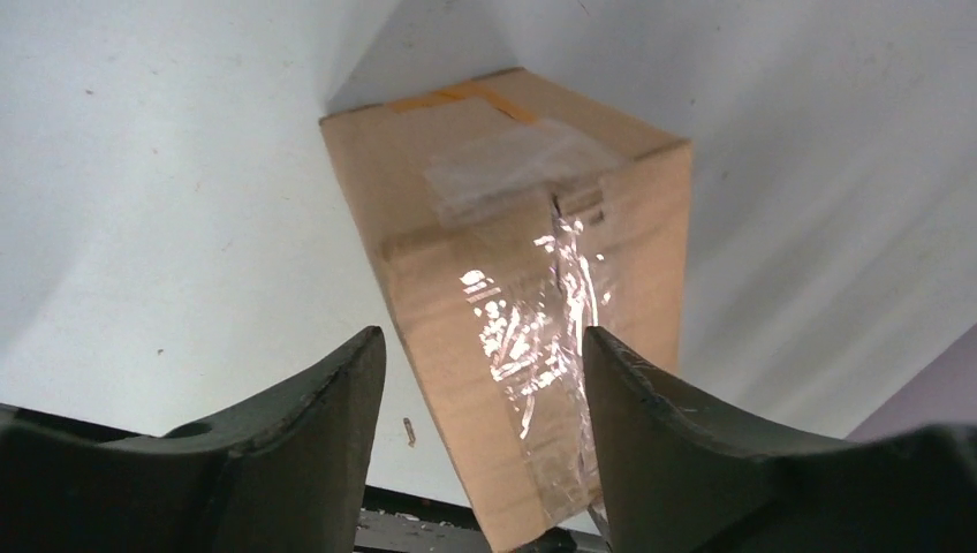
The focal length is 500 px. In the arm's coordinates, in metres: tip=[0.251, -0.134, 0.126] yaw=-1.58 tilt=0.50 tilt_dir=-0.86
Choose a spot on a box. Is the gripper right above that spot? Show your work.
Box: at (436, 254)
Going straight down, the gripper lands at: (483, 336)
Error right in the picture ≈ -0.013 m
Error up in the picture ≈ 0.031 m
Picture right, in the arm's axes = (cos(yaw), sin(yaw)) = (cos(-1.58), sin(-1.58)) = (-0.009, -1.000)
Picture up, in the arm's axes = (-sin(yaw), cos(yaw)) = (1.000, -0.009)
Move = error right × picture right + error up × picture up = -0.013 × (-0.009, -1.000) + 0.031 × (1.000, -0.009) = (0.031, 0.013) m
Goal = tip + move = (0.251, -0.134) + (0.031, 0.013) = (0.282, -0.121) m
Length of the move = √(0.031² + 0.013²) = 0.034 m
Lined up (within 0.02 m)? 0.034 ≥ 0.02, so no
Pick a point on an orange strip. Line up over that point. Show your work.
Orange strip: at (466, 91)
Going straight down, the gripper lands at: (483, 336)
Error right in the picture ≈ 0.034 m (measured in the arm's xy plane; from this camera angle, the point appears left of the landing spot)
Error up in the picture ≈ 0.048 m
Picture right, in the arm's axes = (cos(yaw), sin(yaw)) = (cos(-1.58), sin(-1.58)) = (-0.009, -1.000)
Picture up, in the arm's axes = (-sin(yaw), cos(yaw)) = (1.000, -0.009)
Move = error right × picture right + error up × picture up = 0.034 × (-0.009, -1.000) + 0.048 × (1.000, -0.009) = (0.048, -0.034) m
Goal = tip + move = (0.251, -0.134) + (0.048, -0.034) = (0.299, -0.168) m
Length of the move = √(0.048² + (-0.034)²) = 0.059 m
Lined up to begin with (within 0.02 m)? 0.059 ≥ 0.02, so no
